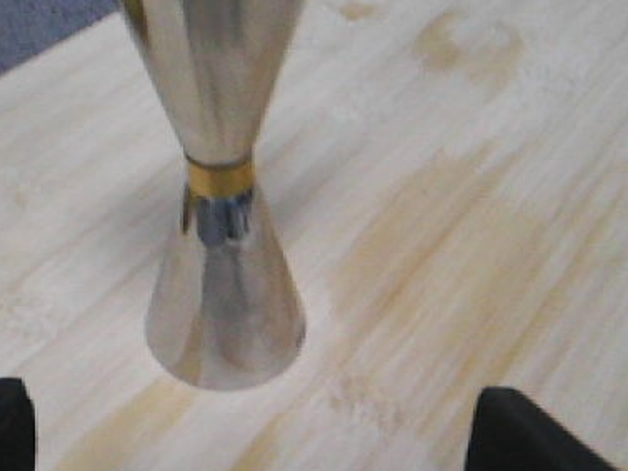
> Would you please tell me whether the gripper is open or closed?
The gripper is open.
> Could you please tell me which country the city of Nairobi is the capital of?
Nairobi is the capital of Kenya.
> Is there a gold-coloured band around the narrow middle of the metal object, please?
Yes, there is a gold-coloured band around its narrow middle.
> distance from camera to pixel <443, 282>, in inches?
9 inches
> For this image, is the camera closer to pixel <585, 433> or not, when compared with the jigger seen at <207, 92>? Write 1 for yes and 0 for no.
0
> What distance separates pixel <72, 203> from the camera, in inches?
9 inches
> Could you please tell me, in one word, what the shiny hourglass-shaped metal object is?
Jigger
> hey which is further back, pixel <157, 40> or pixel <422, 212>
pixel <422, 212>
